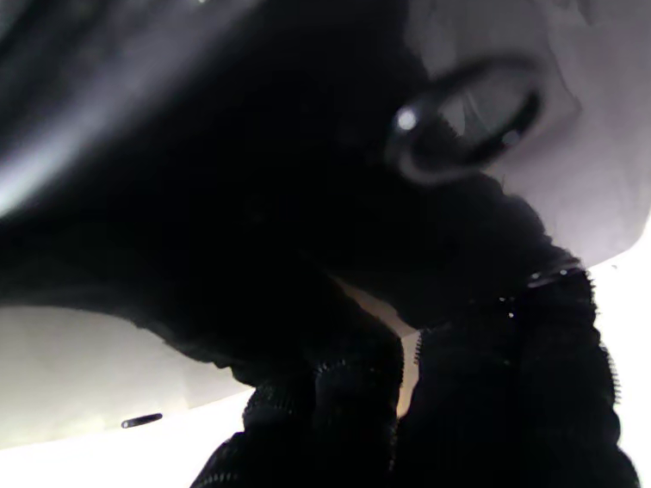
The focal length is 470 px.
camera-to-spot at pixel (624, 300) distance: 265 millimeters.
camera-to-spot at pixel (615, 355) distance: 291 millimeters.
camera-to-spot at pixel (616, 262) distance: 261 millimeters.
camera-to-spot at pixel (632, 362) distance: 272 millimeters.
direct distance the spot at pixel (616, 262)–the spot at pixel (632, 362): 62 millimeters.
